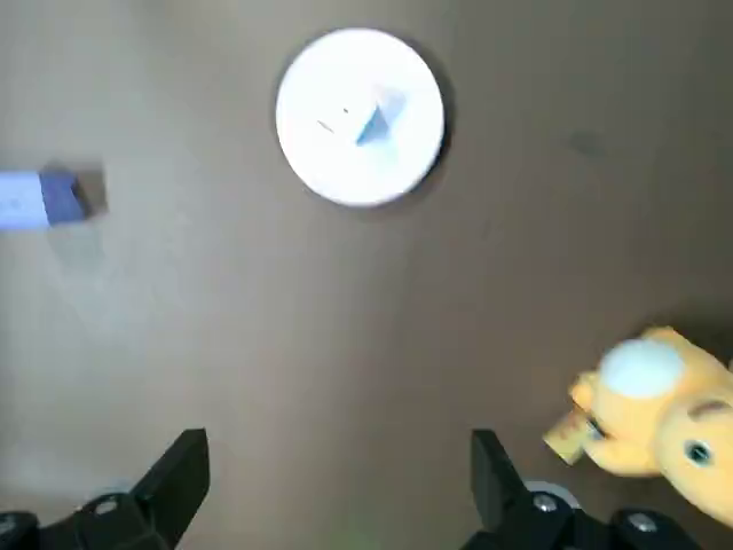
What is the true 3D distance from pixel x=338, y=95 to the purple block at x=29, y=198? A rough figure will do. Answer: 369mm
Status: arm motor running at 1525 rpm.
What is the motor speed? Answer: The arm motor is running at 1525 rpm.
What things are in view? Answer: White round object, plush toy, purple-blue block, black gripper fingers
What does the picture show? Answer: A gripper's black fingers are over a grey-brown surface with a white round object, a yellow-orange plush toy and a purple-blue block.
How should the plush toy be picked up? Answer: Grip its soft body gently
